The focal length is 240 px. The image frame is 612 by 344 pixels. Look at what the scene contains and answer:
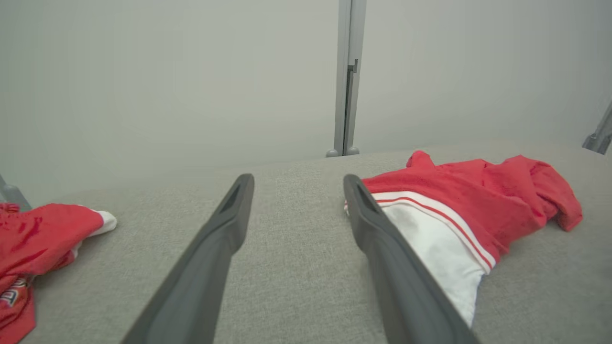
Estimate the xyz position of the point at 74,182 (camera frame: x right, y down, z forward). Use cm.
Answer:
(-68.5, 4.9, 66.5)

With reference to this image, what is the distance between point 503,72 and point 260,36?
2.412 feet

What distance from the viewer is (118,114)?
0.60 m

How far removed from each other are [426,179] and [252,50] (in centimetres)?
52.7

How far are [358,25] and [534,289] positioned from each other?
61.7 cm

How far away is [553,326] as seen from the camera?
6.52 inches

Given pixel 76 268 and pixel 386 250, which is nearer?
pixel 386 250

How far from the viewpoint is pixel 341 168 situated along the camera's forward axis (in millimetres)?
394

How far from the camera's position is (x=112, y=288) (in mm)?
209

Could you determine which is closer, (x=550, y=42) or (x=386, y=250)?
(x=386, y=250)

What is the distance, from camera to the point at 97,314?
0.19 metres

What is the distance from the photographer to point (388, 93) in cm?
68.9

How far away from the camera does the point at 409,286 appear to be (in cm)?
5.8

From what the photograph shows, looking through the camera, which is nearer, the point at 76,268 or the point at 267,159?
the point at 76,268

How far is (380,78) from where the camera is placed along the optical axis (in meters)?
0.66

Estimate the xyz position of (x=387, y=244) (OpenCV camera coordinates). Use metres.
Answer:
(0.024, 0.023, 0.069)

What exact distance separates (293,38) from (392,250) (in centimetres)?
61.7
